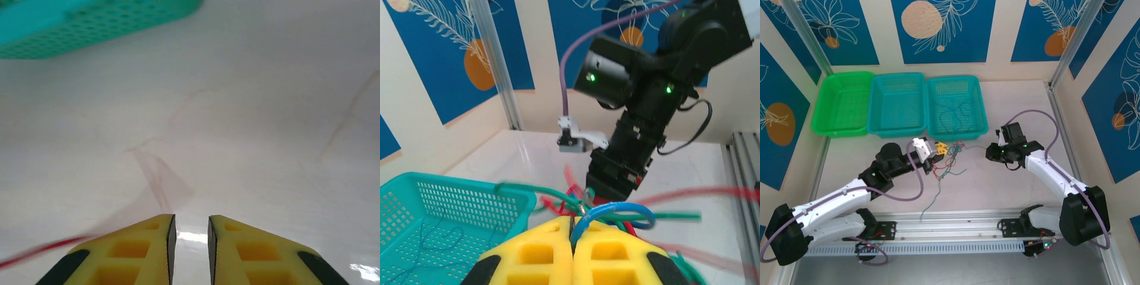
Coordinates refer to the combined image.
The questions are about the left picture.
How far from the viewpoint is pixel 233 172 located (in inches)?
7.00

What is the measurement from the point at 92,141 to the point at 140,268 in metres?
0.200

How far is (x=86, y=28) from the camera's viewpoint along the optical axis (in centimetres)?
16.6

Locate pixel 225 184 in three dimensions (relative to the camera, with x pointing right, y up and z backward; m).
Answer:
(0.028, -0.032, -0.181)

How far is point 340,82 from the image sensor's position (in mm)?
146

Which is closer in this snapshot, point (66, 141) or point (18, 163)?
point (66, 141)

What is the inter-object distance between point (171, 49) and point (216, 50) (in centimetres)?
3.9

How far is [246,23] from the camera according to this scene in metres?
0.168

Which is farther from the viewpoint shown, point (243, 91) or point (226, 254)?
point (243, 91)

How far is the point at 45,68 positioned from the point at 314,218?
298 millimetres

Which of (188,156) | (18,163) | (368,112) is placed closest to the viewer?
(368,112)

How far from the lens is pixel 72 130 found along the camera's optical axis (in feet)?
0.808

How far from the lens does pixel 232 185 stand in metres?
0.178

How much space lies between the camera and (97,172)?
0.235 metres

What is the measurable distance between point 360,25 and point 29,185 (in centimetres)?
35.2

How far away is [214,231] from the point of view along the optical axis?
80 mm

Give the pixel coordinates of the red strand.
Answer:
(35,252)

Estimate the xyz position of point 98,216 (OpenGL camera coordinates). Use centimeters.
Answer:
(-9.2, -7.6, -23.7)
